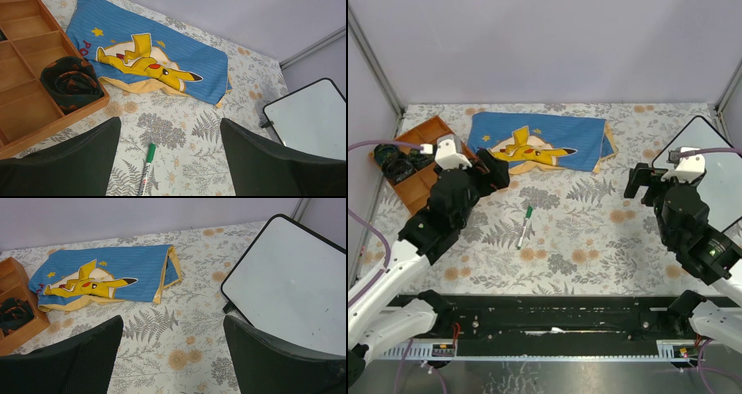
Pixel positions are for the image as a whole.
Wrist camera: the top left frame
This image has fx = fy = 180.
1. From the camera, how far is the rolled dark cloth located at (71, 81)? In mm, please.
Somewhere near 315 mm.
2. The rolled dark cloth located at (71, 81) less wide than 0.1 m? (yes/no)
Yes.
